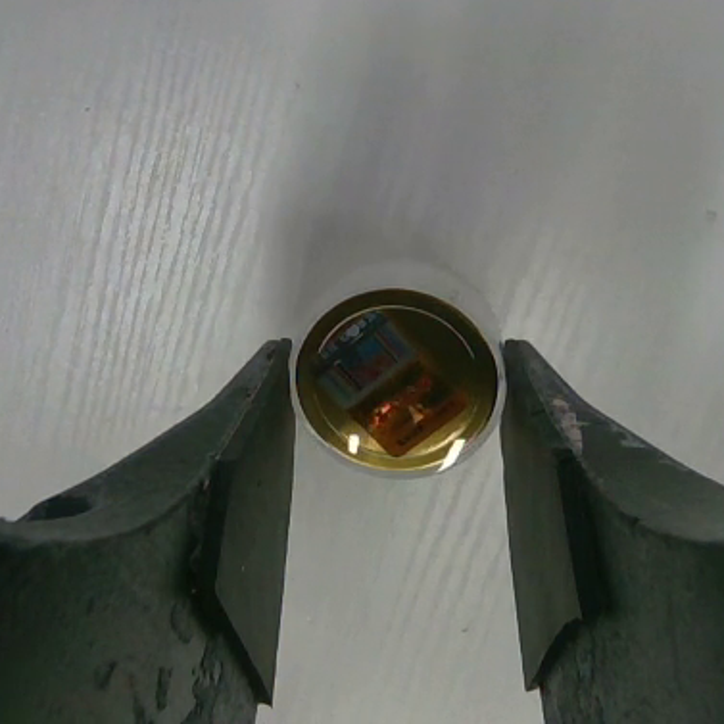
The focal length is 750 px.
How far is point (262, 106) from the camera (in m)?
0.149
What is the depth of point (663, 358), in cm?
16.7
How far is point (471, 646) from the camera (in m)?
0.175
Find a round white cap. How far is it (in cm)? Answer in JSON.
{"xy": [398, 386], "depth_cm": 13.4}
